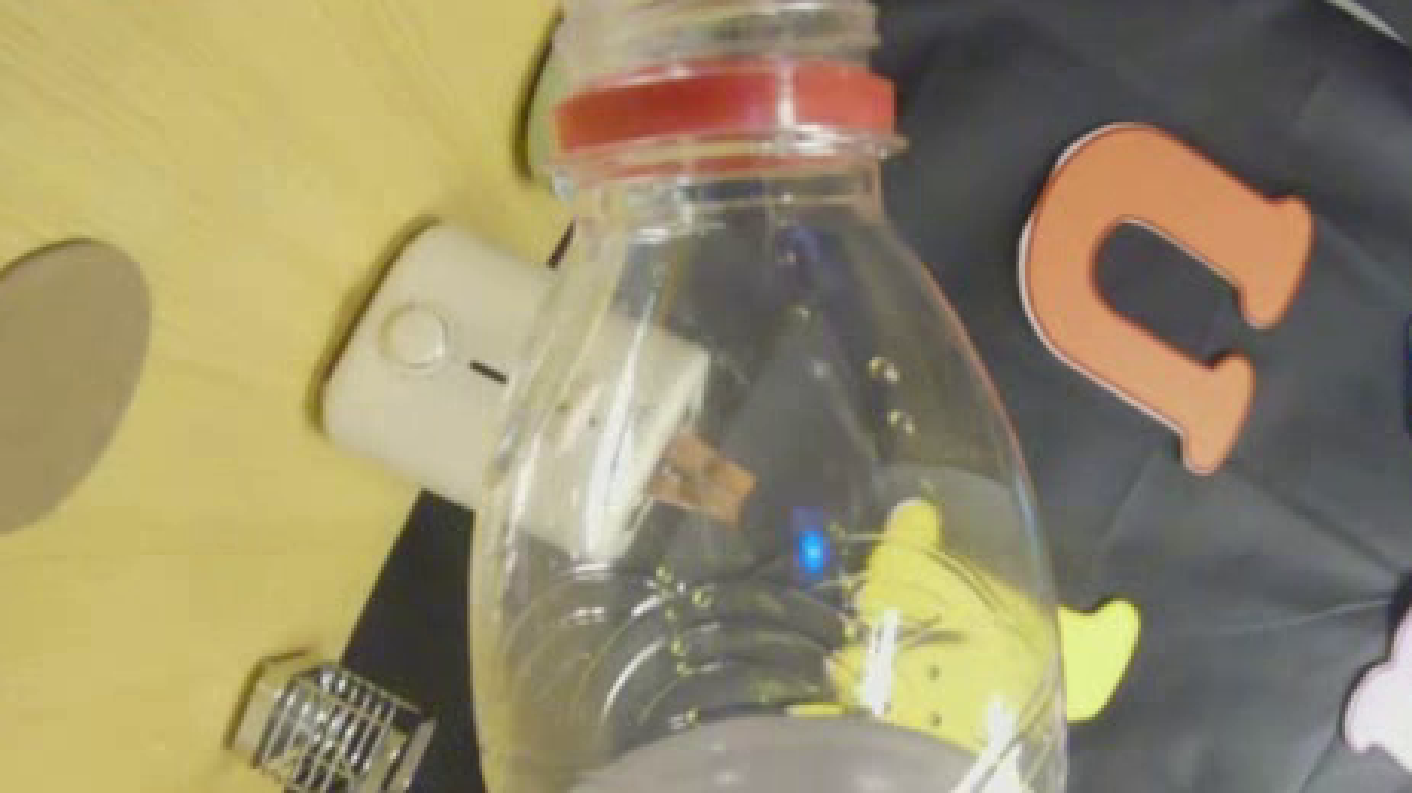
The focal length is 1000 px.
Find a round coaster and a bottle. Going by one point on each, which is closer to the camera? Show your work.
Round coaster: at (32, 385), depth ≈ 23.3 cm
Bottle: at (776, 605), depth ≈ 9.0 cm
Depths: 9.0 < 23.3
Closer to the camera: bottle
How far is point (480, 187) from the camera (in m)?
0.525
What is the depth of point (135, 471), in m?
0.312
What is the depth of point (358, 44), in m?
0.334
